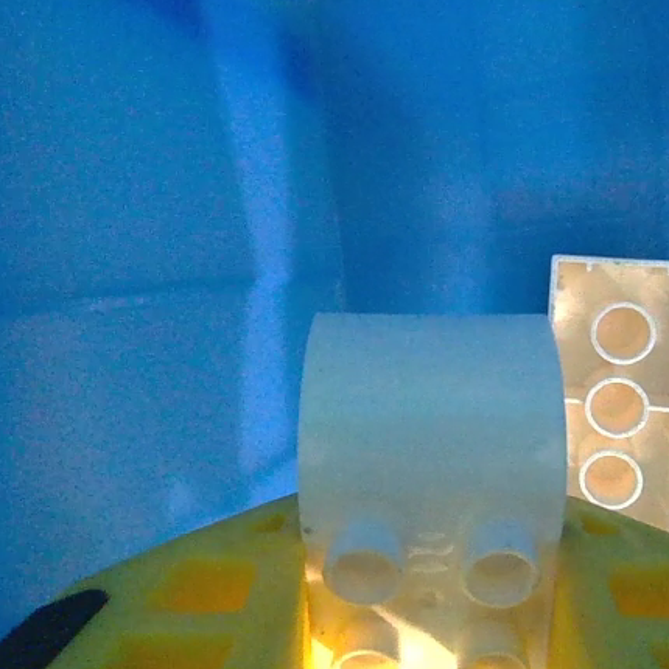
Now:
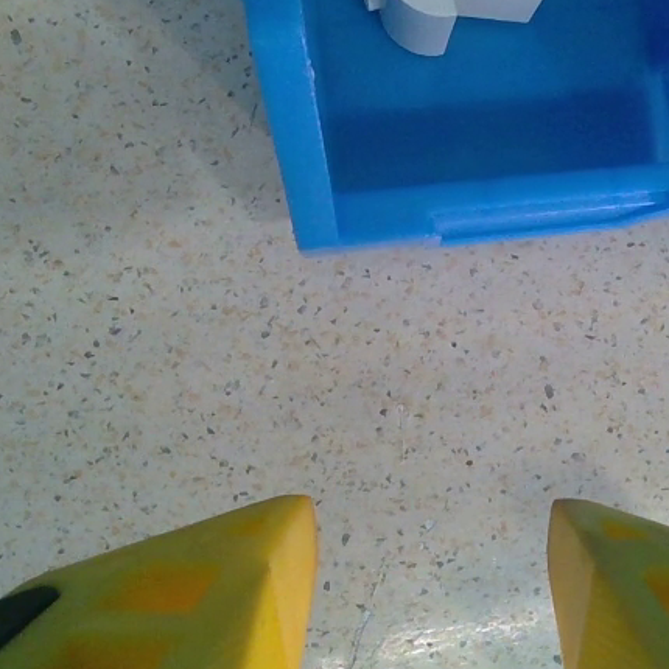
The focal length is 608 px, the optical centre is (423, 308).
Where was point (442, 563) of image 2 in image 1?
out of view
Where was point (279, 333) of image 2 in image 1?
out of view
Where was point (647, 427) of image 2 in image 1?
out of view
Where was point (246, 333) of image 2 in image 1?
out of view
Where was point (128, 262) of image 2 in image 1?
out of view
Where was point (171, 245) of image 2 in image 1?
out of view
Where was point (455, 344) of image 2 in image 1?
out of view
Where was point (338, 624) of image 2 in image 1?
out of view
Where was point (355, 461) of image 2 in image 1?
out of view
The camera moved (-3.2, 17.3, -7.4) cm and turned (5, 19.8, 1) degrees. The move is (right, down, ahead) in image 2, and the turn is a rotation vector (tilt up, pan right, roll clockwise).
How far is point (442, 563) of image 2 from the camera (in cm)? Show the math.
Match in image 1: out of view, so can't triangulate
Depth ≈ 22.9 cm
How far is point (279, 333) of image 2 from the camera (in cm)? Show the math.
Match in image 1: out of view, so can't triangulate
Depth ≈ 22.3 cm
